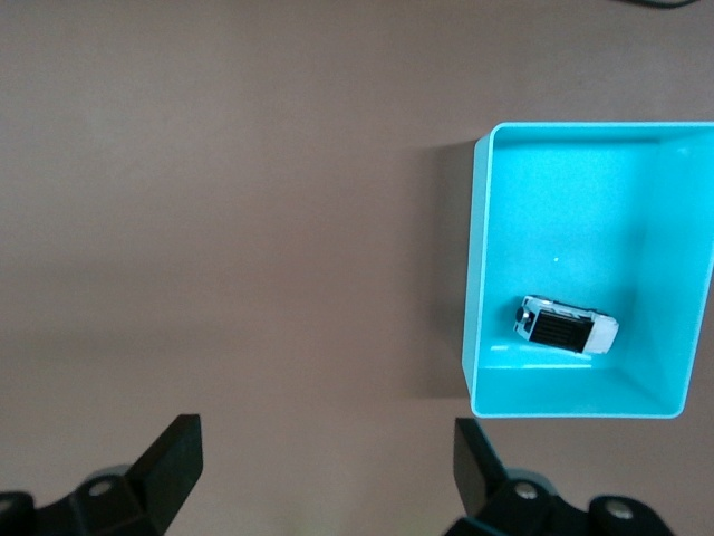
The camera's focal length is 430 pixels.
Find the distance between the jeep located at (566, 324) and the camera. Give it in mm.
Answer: 515 mm.
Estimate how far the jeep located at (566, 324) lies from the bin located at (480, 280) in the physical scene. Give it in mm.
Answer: 144 mm.
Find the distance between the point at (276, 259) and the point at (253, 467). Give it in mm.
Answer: 307 mm.
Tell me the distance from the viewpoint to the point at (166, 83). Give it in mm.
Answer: 513 mm.
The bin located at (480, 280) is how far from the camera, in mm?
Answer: 457 mm.
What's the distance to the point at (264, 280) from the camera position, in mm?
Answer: 562 mm.
